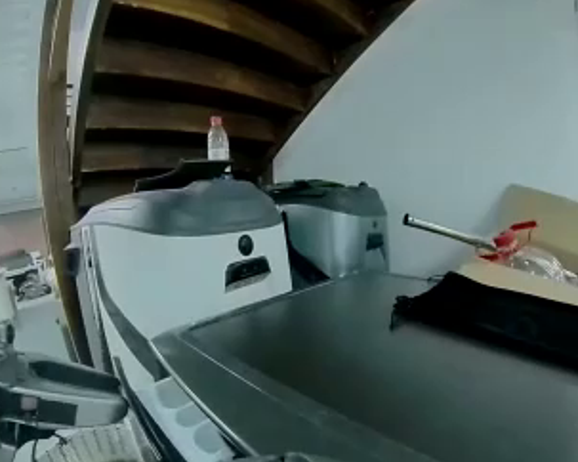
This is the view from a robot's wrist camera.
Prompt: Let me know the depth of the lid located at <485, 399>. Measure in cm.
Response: 17.5

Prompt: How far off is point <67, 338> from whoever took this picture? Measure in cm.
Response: 142.5

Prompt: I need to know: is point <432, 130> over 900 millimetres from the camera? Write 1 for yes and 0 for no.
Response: 1

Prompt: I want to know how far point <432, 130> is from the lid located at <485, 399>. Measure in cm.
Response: 140.2

